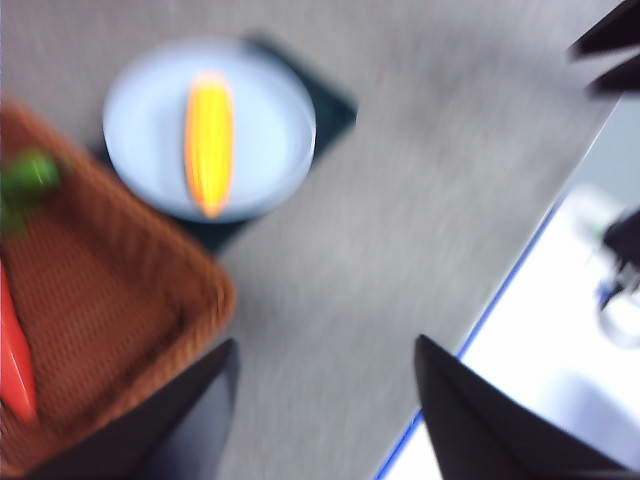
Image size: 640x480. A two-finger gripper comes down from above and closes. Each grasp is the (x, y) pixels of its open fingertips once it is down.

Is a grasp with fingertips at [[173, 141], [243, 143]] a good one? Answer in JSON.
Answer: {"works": true}

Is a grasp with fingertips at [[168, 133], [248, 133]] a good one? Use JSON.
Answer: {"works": true}

